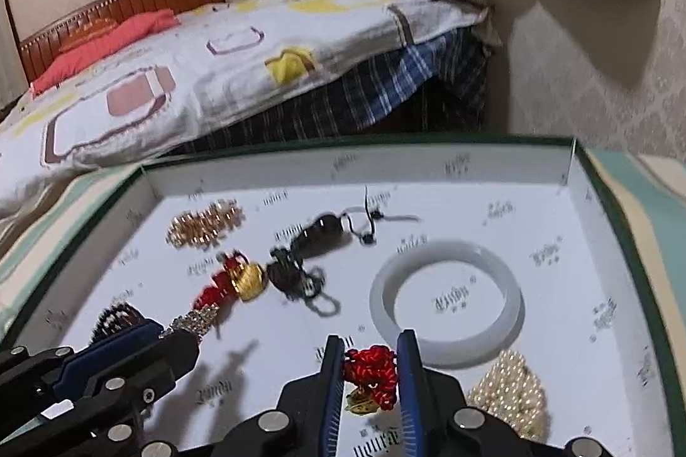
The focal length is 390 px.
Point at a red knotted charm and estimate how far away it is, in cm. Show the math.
Pixel: (375, 372)
Edge pixels: (368, 347), (373, 402)
Size in the image = sqrt((373 - 368)**2 + (402 - 347)**2) = 55 px
Physical size ~ 1.7 cm
Distance from the camera = focal length * physical size / size in the image = 390 * 1.7 / 55 = 12.1 cm
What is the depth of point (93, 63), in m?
1.34
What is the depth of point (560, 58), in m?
0.62
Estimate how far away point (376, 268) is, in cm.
19.8
